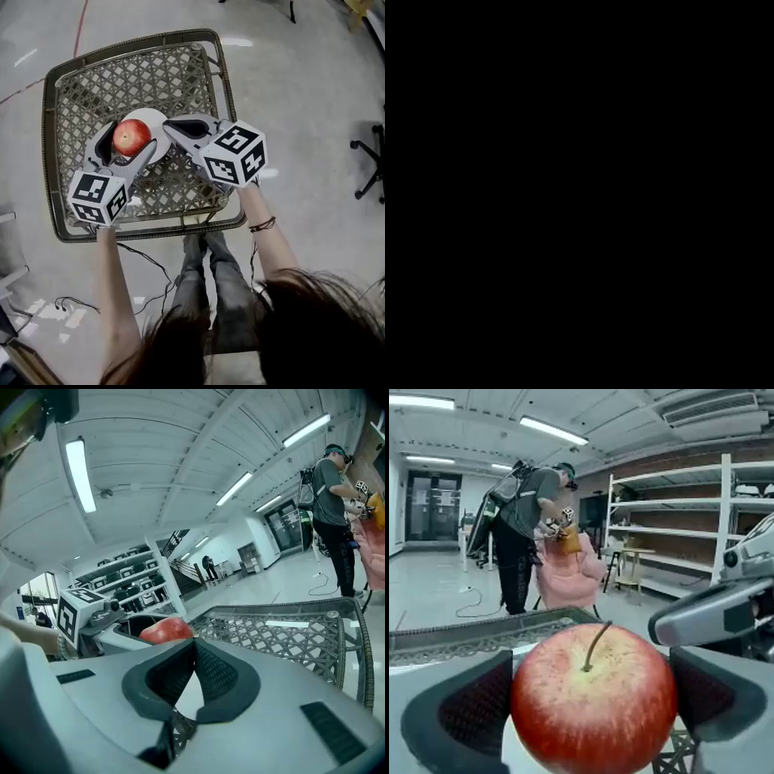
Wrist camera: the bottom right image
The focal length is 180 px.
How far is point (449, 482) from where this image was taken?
4600 mm

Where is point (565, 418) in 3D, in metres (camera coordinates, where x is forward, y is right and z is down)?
(2.597, -0.334, -2.957)

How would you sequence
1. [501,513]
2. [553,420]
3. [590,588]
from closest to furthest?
[501,513], [590,588], [553,420]

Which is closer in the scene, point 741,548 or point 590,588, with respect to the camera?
point 741,548

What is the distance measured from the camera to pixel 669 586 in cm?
283.2

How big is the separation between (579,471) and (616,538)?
289.1 cm

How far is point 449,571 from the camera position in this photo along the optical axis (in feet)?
10.334

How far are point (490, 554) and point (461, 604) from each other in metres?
1.777

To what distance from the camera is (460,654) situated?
12.09 inches

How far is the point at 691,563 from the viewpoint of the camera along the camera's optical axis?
7.784 feet

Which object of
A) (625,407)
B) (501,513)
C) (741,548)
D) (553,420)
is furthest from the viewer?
(553,420)

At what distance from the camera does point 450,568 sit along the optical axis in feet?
11.063

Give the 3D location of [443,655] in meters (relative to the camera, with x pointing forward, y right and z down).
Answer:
(0.293, -0.258, 0.143)

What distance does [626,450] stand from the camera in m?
3.573

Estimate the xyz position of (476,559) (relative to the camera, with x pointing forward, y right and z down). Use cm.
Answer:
(437.3, -269.0, -51.7)

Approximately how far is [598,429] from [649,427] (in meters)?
0.980

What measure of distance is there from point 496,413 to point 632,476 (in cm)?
301.2

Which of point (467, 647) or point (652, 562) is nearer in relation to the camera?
point (467, 647)

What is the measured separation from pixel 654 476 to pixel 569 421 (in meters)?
1.930

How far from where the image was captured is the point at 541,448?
12.768 feet

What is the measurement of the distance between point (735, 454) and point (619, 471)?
252.7 cm

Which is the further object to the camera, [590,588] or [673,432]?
[673,432]

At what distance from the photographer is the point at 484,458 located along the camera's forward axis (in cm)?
415.4
